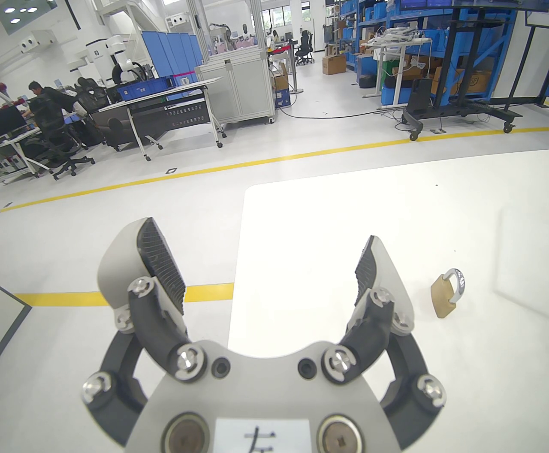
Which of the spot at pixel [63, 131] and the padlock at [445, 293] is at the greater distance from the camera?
spot at pixel [63, 131]

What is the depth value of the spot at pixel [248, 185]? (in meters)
1.94

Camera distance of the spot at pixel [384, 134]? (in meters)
2.21

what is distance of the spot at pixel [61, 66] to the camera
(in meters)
4.24

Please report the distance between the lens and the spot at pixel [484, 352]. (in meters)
0.21

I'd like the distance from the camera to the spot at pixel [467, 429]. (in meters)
0.17

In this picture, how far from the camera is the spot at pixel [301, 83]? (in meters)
4.75

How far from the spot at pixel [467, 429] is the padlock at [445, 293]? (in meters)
0.14

